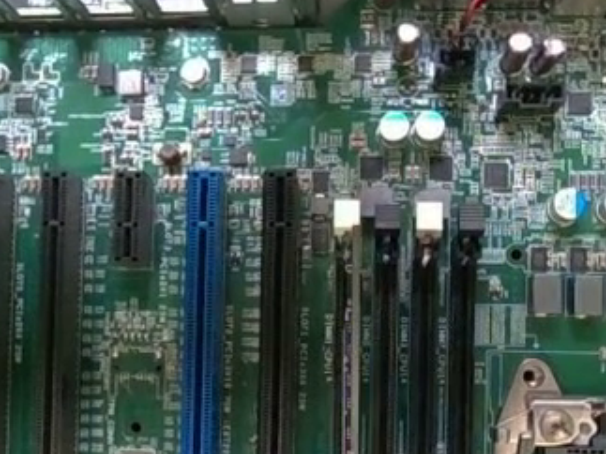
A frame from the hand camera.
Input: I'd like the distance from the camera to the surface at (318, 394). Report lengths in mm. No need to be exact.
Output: Roughly 197 millimeters from the viewpoint.
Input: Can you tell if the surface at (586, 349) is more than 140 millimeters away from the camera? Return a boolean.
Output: True
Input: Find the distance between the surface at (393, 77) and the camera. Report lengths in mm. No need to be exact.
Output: 210 millimeters, roughly.
